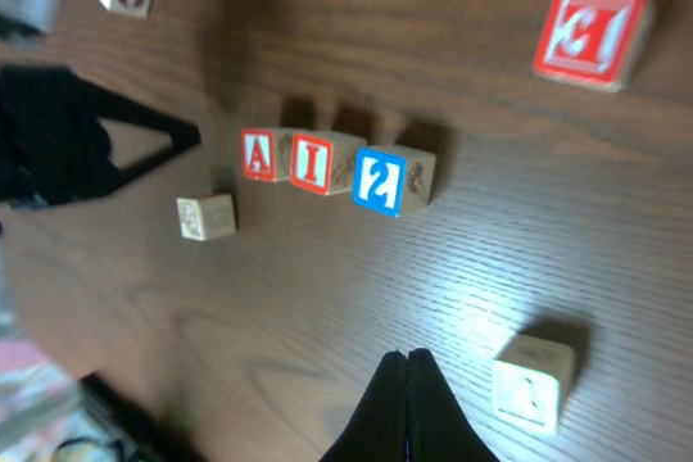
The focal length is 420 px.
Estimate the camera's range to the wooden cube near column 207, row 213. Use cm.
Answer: Maybe 30.5cm.
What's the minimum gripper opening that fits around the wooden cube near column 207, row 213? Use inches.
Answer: Looks like 1.5in.
